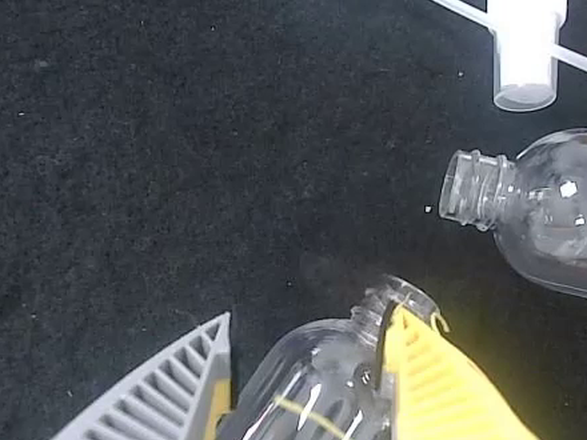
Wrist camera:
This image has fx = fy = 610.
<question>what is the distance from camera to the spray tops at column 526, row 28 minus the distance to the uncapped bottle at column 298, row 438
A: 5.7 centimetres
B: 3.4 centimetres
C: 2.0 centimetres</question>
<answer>B</answer>
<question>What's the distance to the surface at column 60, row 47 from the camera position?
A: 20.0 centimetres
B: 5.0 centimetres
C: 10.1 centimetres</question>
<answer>A</answer>
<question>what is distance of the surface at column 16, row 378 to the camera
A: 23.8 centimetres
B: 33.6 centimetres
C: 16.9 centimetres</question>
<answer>C</answer>
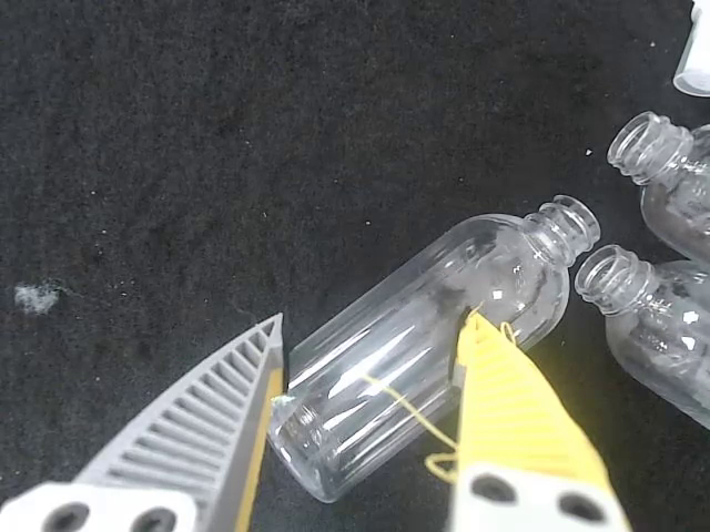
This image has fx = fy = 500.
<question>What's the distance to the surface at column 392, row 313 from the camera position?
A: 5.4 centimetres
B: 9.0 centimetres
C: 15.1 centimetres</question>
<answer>C</answer>
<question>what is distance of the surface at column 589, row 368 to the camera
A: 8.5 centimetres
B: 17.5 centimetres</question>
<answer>B</answer>
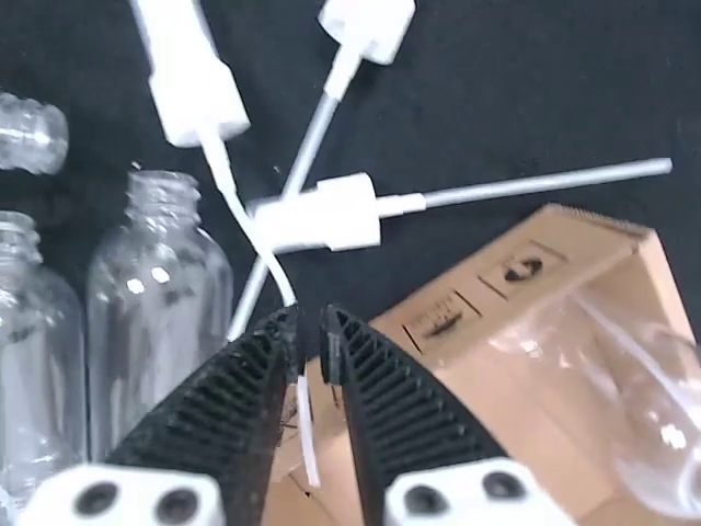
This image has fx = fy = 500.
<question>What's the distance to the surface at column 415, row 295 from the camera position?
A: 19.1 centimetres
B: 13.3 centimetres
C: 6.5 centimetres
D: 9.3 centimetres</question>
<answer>A</answer>
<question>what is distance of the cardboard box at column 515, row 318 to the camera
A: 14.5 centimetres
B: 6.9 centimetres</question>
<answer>A</answer>
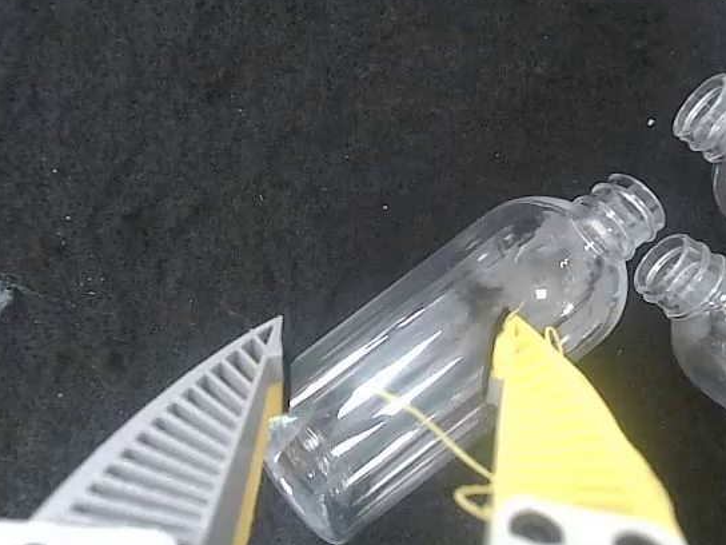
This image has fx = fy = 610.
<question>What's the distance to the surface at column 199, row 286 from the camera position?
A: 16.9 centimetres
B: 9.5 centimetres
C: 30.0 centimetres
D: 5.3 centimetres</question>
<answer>A</answer>
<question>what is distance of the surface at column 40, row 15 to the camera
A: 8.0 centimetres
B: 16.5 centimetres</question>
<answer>B</answer>
